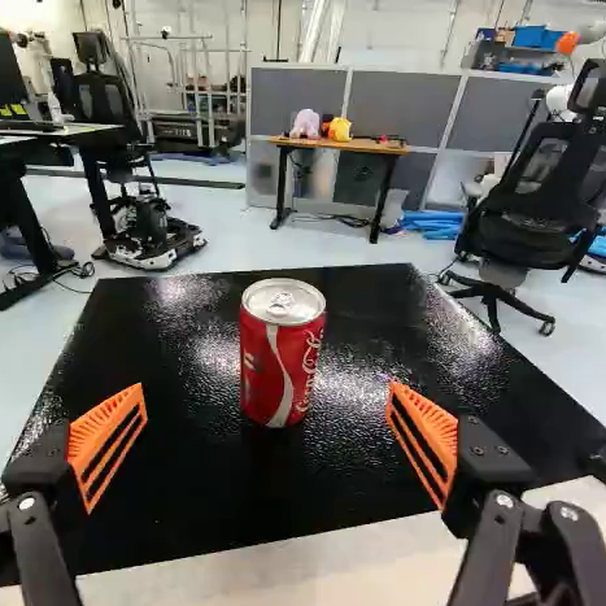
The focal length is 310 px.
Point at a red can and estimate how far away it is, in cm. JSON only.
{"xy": [280, 357], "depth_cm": 20.1}
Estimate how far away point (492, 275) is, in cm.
173.2
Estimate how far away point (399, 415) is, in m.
0.166
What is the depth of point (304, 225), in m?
2.908
